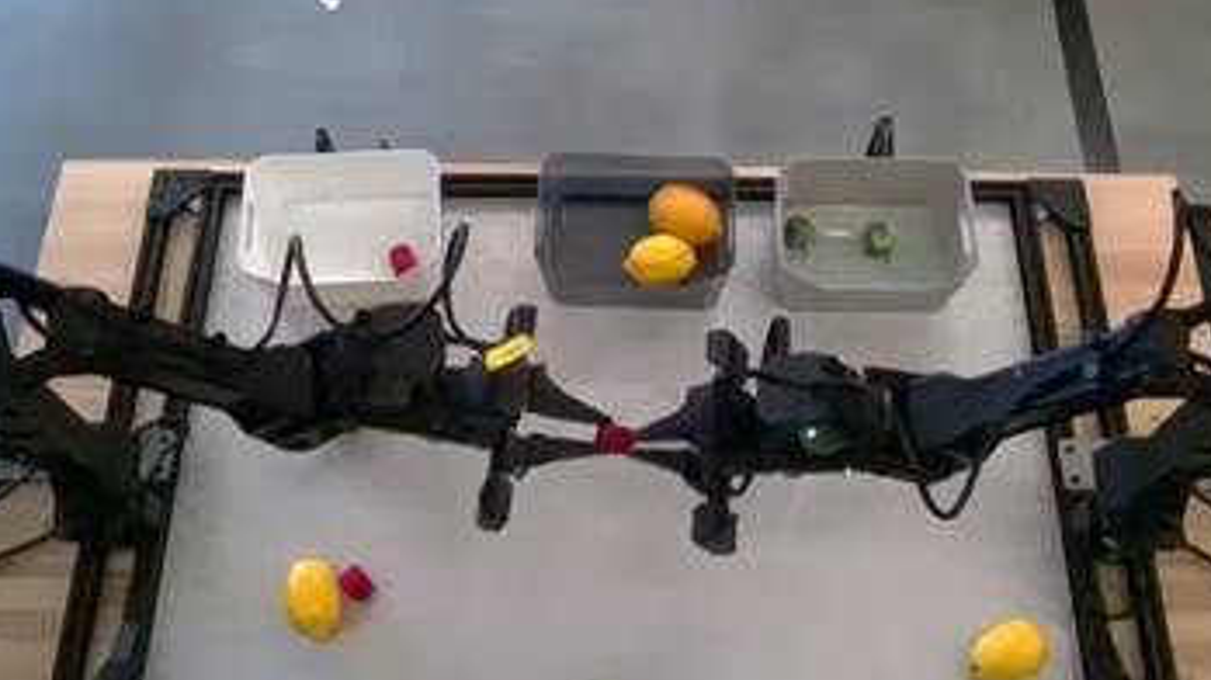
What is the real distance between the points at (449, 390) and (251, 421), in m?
0.151
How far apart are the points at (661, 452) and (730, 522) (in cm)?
8.5
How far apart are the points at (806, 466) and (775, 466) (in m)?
0.025
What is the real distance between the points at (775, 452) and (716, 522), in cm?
7.2
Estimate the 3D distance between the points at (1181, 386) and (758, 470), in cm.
31.6
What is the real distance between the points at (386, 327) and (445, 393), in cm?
9.0
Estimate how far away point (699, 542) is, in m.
0.870
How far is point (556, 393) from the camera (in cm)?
90.3
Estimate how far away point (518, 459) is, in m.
0.875
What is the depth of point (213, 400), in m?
0.802
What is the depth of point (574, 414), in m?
0.912
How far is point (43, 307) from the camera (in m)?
0.733
